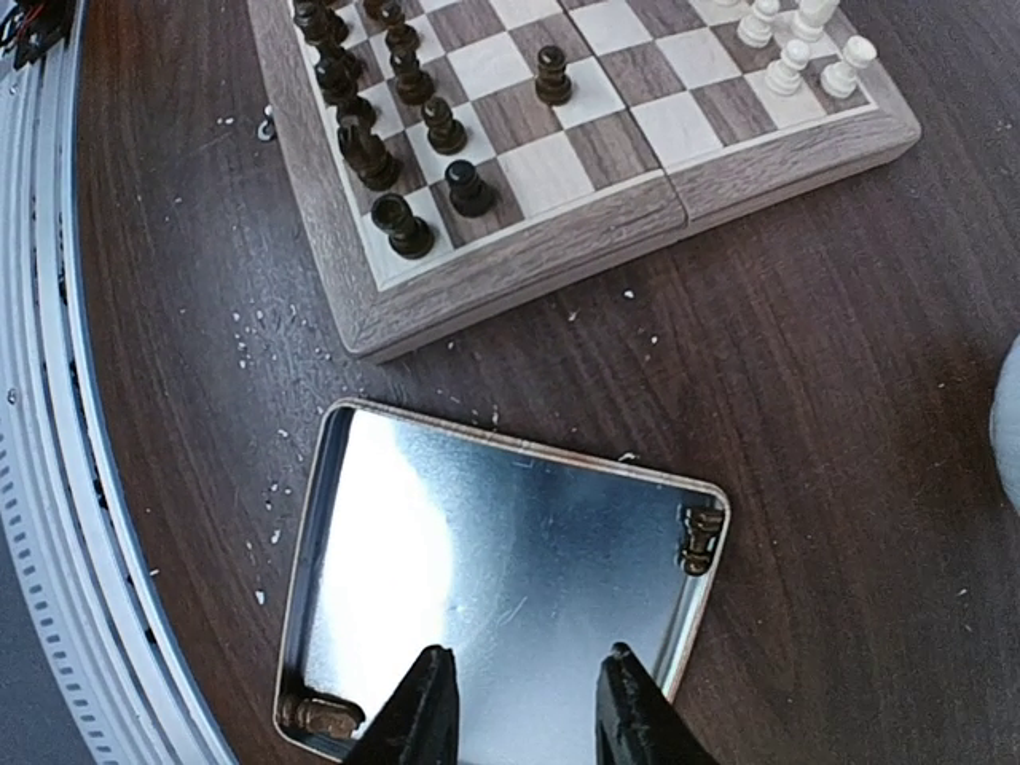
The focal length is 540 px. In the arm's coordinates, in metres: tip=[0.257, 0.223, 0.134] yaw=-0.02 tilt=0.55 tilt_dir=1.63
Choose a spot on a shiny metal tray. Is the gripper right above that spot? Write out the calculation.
Shiny metal tray: pixel (515, 553)
Where the gripper would land: (541, 553)
Offset right in the image ≈ -0.011 m
Offset up in the image ≈ 0.000 m
Image right, in the arm's axes = (cos(yaw), sin(yaw)) = (cos(-0.02), sin(-0.02)) = (1.000, -0.020)
Image up, in the arm's axes = (-sin(yaw), cos(yaw)) = (0.020, 1.000)
Move = offset right × image right + offset up × image up = -0.011 × (1.000, -0.020) + 0.000 × (0.020, 1.000) = (-0.011, 0.000) m
Target = tip + move = (0.257, 0.223) + (-0.011, 0.000) = (0.246, 0.223) m
Distance to move = √((-0.011)² + 0.000²) = 0.011 m
Lined up (within 0.02 m)? 0.011 < 0.02, so yes
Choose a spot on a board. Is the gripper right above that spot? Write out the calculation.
Board: pixel (671, 144)
Where the gripper would land: (541, 553)
Offset right in the image ≈ 0.057 m
Offset up in the image ≈ 0.160 m
Image right, in the arm's axes = (cos(yaw), sin(yaw)) = (cos(-0.02), sin(-0.02)) = (1.000, -0.020)
Image up, in the arm's axes = (-sin(yaw), cos(yaw)) = (0.020, 1.000)
Move = offset right × image right + offset up × image up = 0.057 × (1.000, -0.020) + 0.160 × (0.020, 1.000) = (0.060, 0.159) m
Target = tip + move = (0.257, 0.223) + (0.060, 0.159) = (0.317, 0.382) m
Distance to move = √(0.060² + 0.159²) = 0.170 m
Lined up (within 0.02 m)? 0.170 ≥ 0.02, so no
